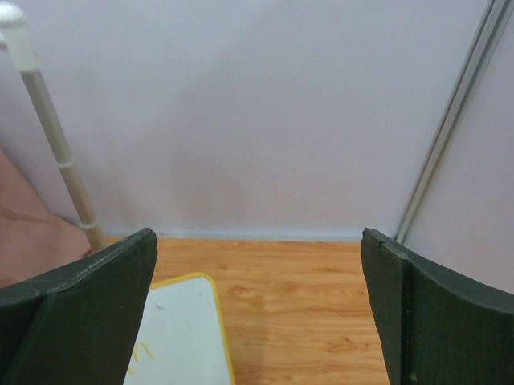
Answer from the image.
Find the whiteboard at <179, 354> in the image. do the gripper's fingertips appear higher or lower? The gripper's fingertips are higher in the image.
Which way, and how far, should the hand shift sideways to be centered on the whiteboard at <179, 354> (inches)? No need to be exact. The TCP must translate sideways to align with the whiteboard at <179, 354>, by 5 inches to the left.
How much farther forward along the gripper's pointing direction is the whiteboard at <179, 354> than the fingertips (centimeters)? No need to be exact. The remaining forward travel before the fingers are even with the whiteboard at <179, 354> is 5 centimeters.
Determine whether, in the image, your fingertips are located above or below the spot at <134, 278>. In the image, the fingertips are above the spot at <134, 278>.
